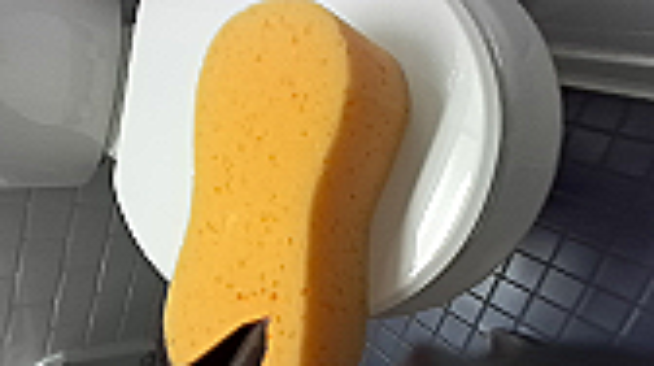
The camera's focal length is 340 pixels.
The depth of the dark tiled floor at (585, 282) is 19.0 inches.
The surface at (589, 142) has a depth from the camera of 19.7 inches.
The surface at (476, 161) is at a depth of 6.8 inches.
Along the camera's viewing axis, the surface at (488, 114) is 6.7 inches out.
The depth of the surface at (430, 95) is 7.4 inches.
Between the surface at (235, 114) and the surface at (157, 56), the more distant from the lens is the surface at (157, 56).
